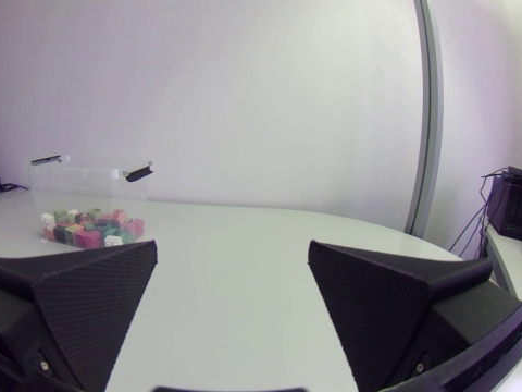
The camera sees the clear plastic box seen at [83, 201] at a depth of 40.3 cm.
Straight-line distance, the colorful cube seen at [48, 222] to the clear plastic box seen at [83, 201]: 14.5 cm.
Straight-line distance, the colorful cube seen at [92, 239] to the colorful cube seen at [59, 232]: 10.1 cm.
